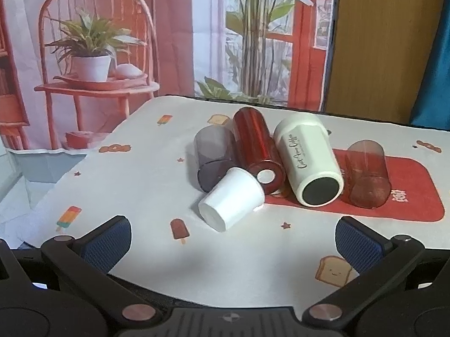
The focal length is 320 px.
**Estimate the camera's range to the white cup near (236, 196). I need it in cm.**
39.1 centimeters

**how long is the white cup near (236, 196) actually, not in the image
I need it in cm.**
8.4 centimeters

**Jaw opening for the red tumbler near (257, 152) (cm)?**
6.2 centimeters

**Does the white cup near (236, 196) measure less than 10 centimeters from side to side?**
yes

